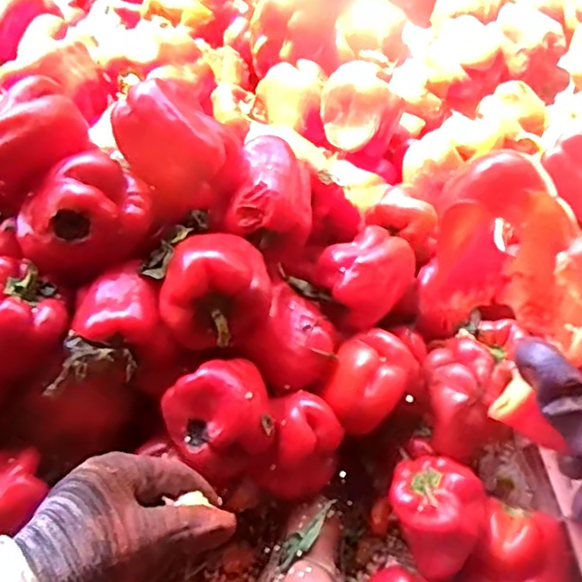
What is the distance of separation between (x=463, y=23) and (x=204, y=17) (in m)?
0.339

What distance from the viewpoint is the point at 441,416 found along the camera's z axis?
0.576m

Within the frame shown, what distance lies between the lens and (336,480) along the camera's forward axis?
62.6cm

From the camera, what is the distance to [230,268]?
539 millimetres

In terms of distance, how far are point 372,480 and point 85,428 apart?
28.1 cm

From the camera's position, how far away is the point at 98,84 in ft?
2.224

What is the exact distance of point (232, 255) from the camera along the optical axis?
21.77 inches

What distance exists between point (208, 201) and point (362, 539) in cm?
36.6

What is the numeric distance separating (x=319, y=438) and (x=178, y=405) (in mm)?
124

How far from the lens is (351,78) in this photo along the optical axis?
702mm

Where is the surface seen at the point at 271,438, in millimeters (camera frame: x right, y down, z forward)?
(-11, 127, 562)

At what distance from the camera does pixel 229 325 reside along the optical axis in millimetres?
567

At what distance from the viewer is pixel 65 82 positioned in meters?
0.654

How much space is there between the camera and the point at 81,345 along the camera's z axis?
549mm

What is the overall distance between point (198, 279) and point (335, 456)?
0.218 meters

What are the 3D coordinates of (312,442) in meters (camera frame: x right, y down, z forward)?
(0.024, 0.133, 0.566)

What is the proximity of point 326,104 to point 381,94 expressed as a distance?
2.51 inches

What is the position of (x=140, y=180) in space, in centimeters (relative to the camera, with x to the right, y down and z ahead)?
(-12.8, -9.9, 59.2)
